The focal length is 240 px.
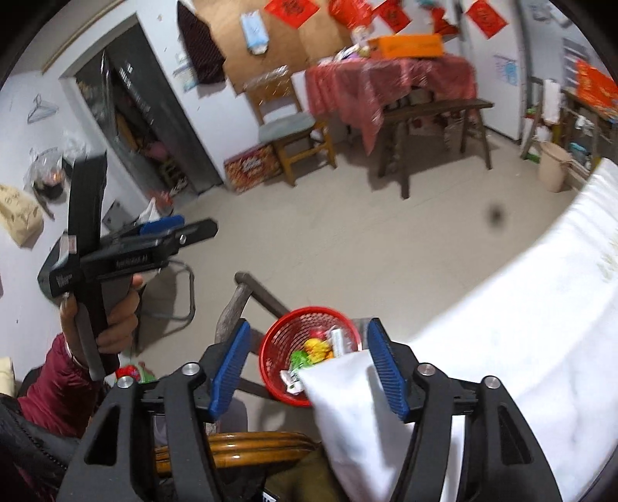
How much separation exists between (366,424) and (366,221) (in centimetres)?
120.5

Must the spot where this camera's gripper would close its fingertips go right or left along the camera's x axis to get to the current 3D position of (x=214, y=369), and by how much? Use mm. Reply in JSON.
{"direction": "left", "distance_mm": 38}

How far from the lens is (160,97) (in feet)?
4.266

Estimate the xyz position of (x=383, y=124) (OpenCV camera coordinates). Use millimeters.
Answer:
(362, -695, 1000)

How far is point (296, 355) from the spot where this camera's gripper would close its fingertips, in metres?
0.384

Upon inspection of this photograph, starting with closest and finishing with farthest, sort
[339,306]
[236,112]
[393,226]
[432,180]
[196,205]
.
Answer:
[339,306] < [393,226] < [432,180] < [236,112] < [196,205]

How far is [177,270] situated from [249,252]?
1.931 ft

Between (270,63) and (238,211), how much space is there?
1.228m

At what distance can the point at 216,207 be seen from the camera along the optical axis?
1.866 m

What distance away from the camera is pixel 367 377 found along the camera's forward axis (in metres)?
0.133

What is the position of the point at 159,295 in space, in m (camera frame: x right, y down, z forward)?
(-1.033, 0.222, 1.375)

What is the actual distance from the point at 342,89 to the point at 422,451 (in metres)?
1.463

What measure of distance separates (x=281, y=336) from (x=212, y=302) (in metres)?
0.828

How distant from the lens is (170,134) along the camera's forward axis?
1.615 m

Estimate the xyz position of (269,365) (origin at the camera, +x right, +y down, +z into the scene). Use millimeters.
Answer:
(-88, 218, 467)

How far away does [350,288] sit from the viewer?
3.331 ft

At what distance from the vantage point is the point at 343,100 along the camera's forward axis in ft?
3.691

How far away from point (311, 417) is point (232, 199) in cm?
170.5

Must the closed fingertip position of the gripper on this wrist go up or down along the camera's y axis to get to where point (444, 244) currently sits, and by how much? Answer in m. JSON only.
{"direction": "up", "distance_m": 0.126}

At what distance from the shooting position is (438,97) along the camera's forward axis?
3.802 ft

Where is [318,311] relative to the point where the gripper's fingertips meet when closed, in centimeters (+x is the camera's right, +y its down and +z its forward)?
(1.5, 6.5, 36.6)

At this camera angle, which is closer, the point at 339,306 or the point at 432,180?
the point at 339,306

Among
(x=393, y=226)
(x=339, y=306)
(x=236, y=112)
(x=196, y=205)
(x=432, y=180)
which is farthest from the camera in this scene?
(x=196, y=205)

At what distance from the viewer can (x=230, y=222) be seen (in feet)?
5.367

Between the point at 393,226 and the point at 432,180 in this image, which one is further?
the point at 432,180

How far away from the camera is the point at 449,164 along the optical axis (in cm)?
137.7

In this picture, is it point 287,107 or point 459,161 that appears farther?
point 287,107
